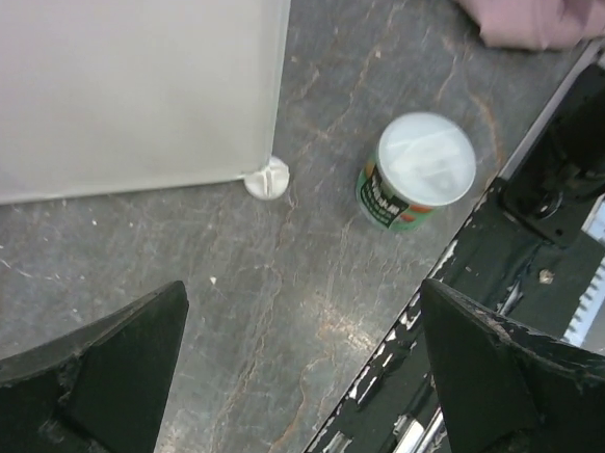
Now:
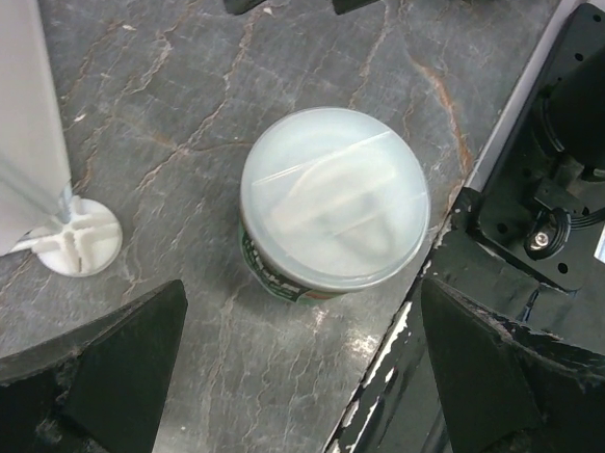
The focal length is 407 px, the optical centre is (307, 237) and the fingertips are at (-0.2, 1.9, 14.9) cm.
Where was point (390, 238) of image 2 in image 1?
[452, 183]
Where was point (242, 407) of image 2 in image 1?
[351, 285]
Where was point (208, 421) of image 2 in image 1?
[331, 289]
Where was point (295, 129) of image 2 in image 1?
[407, 123]
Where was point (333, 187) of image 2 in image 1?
[425, 153]
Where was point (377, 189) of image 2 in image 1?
[448, 157]
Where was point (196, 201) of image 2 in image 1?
[330, 165]
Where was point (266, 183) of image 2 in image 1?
[391, 147]
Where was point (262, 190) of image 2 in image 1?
[389, 151]
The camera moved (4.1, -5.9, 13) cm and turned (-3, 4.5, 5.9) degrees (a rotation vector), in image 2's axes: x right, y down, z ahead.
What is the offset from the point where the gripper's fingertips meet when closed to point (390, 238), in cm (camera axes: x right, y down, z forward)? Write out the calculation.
Same point in image 1: (452, 183)
Lens distortion: small
Corrected for the turn = (452, 183) rotated by (3, -4.5, -5.9) degrees = (411, 150)
Disparity in y = 150 − 238 = -88 px
Pixels from centre = 150 − 237 = -87 px
Depth = (focal length × move down − pixels from centre × move ahead) ÷ disparity = (407 × (-5.9) − (-87) × 13) ÷ (-88) = (-2401.3 − (-1131)) ÷ (-88) = -1270.3 ÷ (-88) = 14.4 cm
Right of the camera = (x − centre x) × depth ÷ focal length = (390 − 307) × 14.4 ÷ 407 = 2.9 cm
Down from the camera = (y − centre y) × depth ÷ focal length = (238 − 237) × 14.4 ÷ 407 = 0.0 cm
Offset = (right, down, depth) − fingertips = (2.9, 0.0, 14.4) − (-0.2, 1.9, 14.9) = (3.1, -1.9, -0.5) cm
Between the fingers? maybe
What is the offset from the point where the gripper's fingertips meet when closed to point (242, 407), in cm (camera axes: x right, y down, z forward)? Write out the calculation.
Same point in image 1: (351, 285)
Lens distortion: small
Corrected for the turn = (351, 285) rotated by (3, -4.5, -5.9) degrees = (322, 260)
Disparity in y = 260 − 407 = -147 px
Pixels from centre = 260 − 237 = 23 px
Depth = (focal length × move down − pixels from centre × move ahead) ÷ disparity = (407 × (-5.9) − 23 × 13) ÷ (-147) = (-2401.3 − 299) ÷ (-147) = -2700.3 ÷ (-147) = 18.4 cm
Right of the camera = (x − centre x) × depth ÷ focal length = (242 − 307) × 18.4 ÷ 407 = -2.9 cm
Down from the camera = (y − centre y) × depth ÷ focal length = (407 − 237) × 18.4 ÷ 407 = 7.7 cm
Offset = (right, down, depth) − fingertips = (-2.9, 7.7, 18.4) − (-0.2, 1.9, 14.9) = (-2.7, 5.8, 3.5) cm
Between the fingers? no
